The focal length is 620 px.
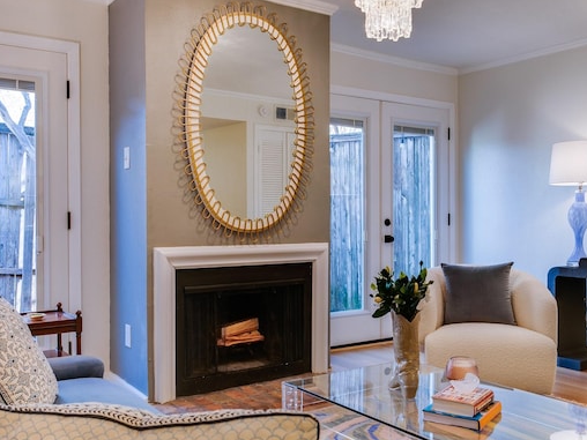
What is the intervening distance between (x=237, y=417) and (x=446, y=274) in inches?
119

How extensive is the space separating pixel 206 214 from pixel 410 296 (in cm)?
154

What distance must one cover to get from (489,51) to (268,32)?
210cm

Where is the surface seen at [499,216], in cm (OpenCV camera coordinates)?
(179, -3, 528)

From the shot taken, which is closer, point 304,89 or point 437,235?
point 304,89

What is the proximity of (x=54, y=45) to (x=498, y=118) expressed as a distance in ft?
11.7

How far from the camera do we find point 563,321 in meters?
4.37

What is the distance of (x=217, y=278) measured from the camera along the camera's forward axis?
3681mm

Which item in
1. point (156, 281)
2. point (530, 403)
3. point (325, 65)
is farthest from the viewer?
point (325, 65)

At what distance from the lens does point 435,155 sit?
5.60 m

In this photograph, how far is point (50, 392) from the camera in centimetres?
197

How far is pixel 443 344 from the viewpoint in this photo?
3306mm

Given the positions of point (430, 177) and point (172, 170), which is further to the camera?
point (430, 177)

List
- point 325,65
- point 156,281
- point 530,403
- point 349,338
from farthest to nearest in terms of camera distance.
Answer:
point 349,338 > point 325,65 > point 156,281 > point 530,403

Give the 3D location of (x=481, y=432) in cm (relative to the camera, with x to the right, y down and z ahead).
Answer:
(63, 71, 203)

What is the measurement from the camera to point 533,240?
4998 millimetres

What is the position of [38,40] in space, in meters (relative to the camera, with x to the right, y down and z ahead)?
(-1.49, -1.05, 3.71)

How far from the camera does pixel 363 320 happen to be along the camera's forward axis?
5130mm

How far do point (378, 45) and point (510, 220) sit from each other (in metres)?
1.84

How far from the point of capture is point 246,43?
149 inches

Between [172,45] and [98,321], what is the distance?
68.4 inches

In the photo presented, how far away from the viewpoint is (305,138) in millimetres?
4030

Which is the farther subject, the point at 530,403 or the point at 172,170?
the point at 172,170
